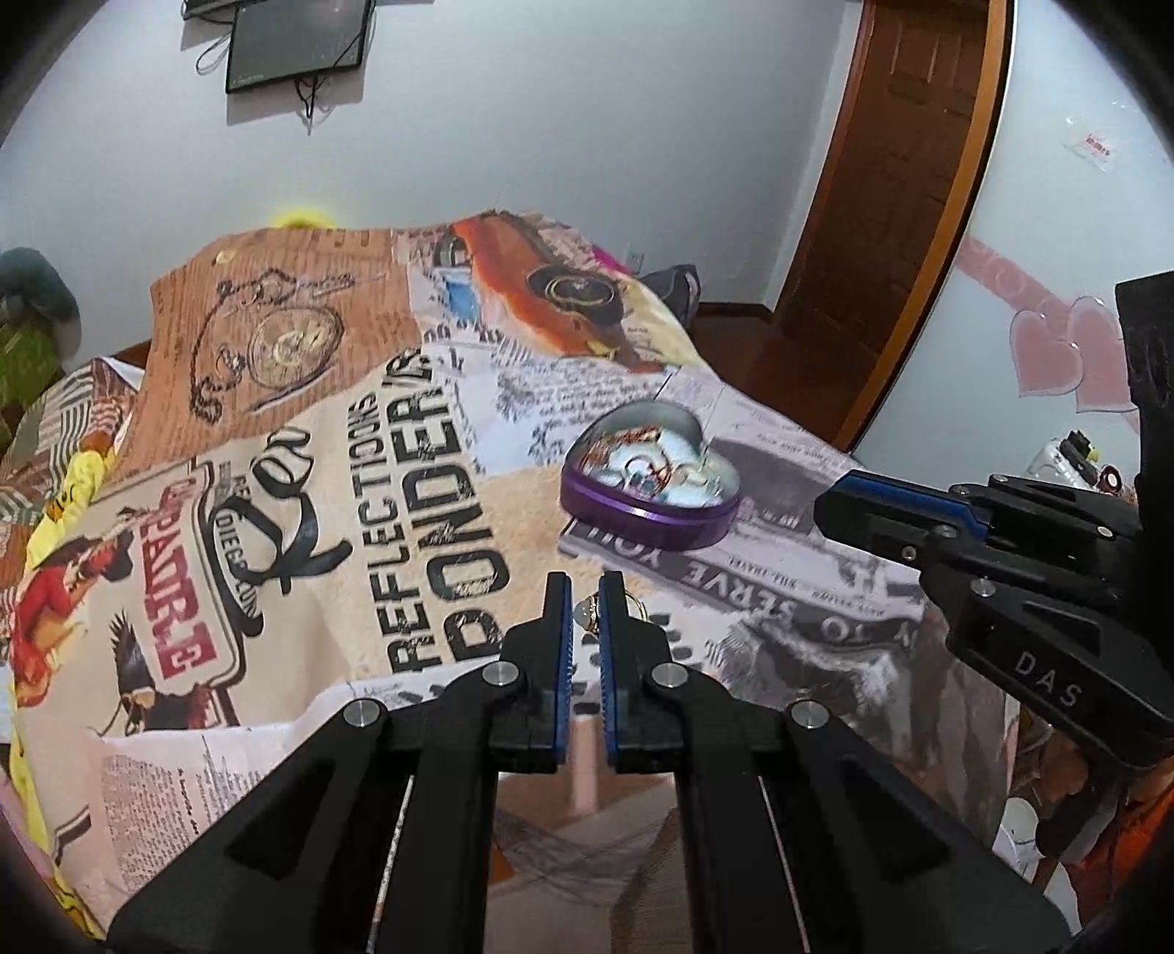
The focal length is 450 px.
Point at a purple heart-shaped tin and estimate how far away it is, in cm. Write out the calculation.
Pixel: (609, 508)
Endpoints: (575, 441), (738, 507)
Size in pixels = √((738 − 575)² + (507 − 441)²) = 176 px
Actual size ≈ 9.8 cm
Distance from the camera = focal length × actual size / size in pixels = 450 × 9.8 / 176 = 25.1 cm
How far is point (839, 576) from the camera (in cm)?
22.7
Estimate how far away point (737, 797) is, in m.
0.049
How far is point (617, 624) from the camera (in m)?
0.095
